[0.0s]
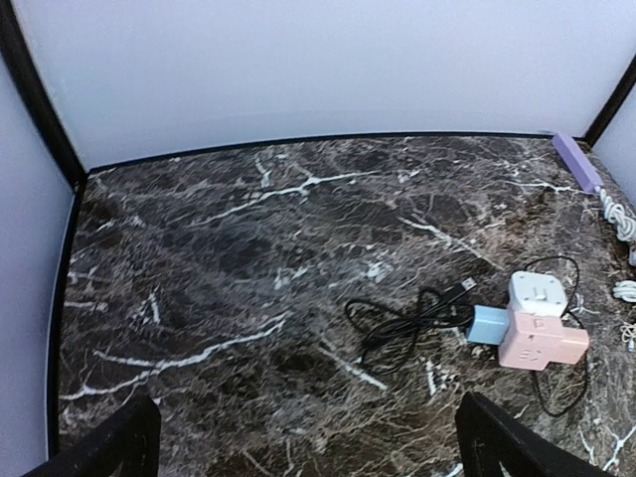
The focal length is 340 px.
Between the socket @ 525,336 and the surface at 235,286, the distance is 32.2 centimetres.
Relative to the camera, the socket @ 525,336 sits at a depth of 28.9 centimetres.
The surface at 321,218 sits 44.4 centimetres from the camera.
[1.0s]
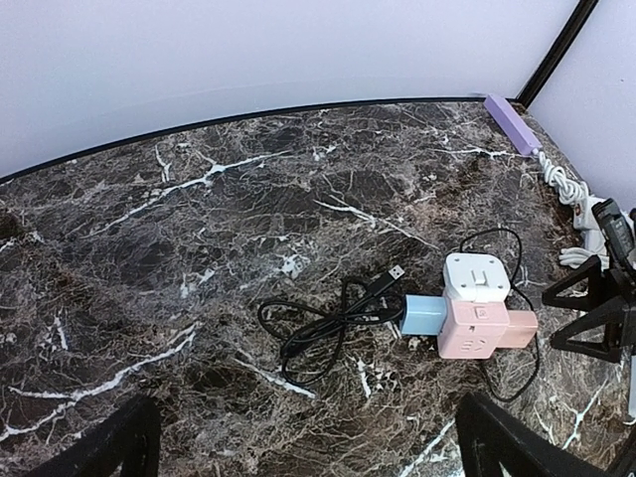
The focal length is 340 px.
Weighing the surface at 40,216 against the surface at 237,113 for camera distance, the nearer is the surface at 40,216.
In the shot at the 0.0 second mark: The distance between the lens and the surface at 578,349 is 28.2 centimetres.
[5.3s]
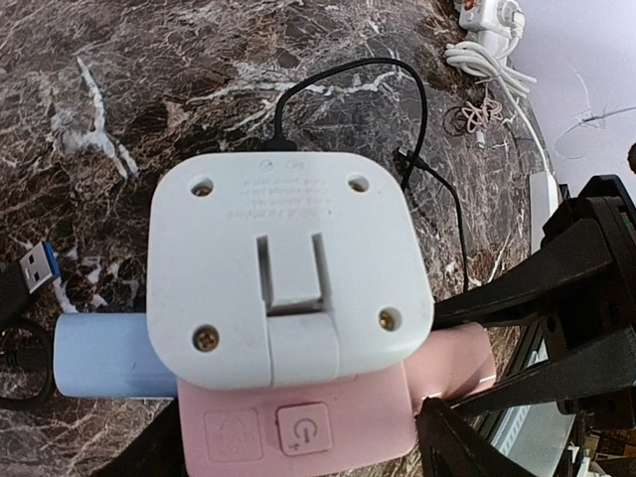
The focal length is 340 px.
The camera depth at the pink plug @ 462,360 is 10.1 centimetres.
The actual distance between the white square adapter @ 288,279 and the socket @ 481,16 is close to 43.1 centimetres.
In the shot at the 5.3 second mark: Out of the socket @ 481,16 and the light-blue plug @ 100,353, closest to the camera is the light-blue plug.
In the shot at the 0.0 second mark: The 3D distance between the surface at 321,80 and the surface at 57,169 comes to 43.8 centimetres.
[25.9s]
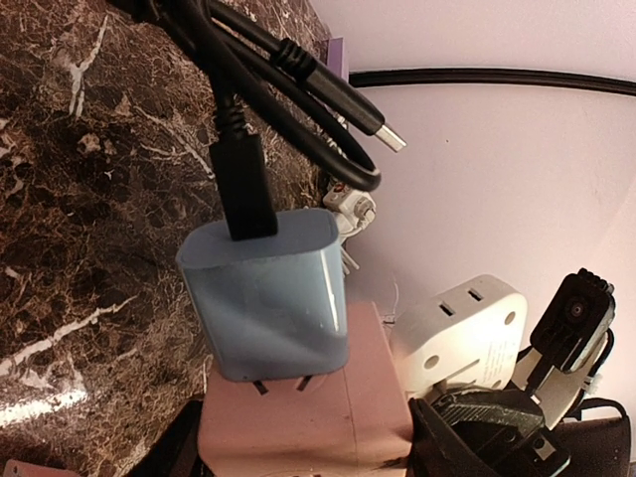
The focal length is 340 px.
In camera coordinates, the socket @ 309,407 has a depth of 7.8 centimetres.
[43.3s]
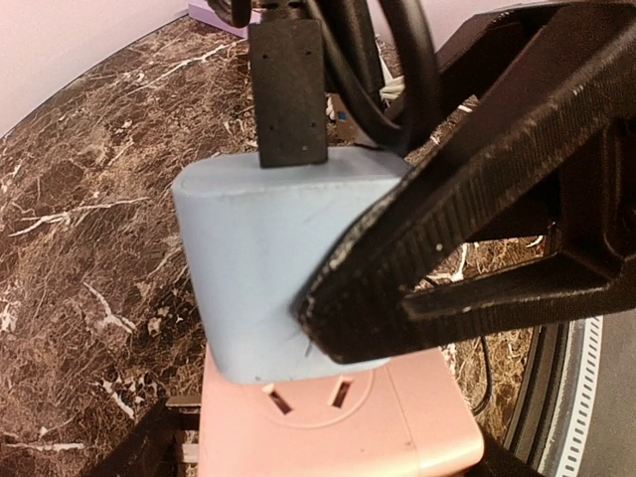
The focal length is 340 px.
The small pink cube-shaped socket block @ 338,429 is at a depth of 6.1 centimetres.
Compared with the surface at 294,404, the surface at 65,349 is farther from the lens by 16.5 centimetres.
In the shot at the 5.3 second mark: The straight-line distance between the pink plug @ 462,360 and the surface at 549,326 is 7.0 centimetres.
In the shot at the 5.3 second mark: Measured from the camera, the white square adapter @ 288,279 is 7.2 centimetres away.
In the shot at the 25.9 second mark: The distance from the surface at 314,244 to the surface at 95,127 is 16.4 centimetres.
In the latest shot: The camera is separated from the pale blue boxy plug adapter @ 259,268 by 5.3 centimetres.
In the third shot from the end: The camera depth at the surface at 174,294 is 6.6 centimetres.
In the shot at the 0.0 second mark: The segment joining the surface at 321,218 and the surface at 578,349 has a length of 35.8 centimetres.
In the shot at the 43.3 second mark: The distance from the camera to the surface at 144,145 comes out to 35.0 centimetres.
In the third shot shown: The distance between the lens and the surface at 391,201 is 8.6 centimetres.
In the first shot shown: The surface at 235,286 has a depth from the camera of 38.3 centimetres.
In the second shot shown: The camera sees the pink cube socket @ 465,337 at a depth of 29.3 centimetres.
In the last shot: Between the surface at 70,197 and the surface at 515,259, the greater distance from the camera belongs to the surface at 515,259.
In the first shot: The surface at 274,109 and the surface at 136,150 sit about 23.9 centimetres from each other.
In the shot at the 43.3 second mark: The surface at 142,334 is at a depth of 25.3 centimetres.
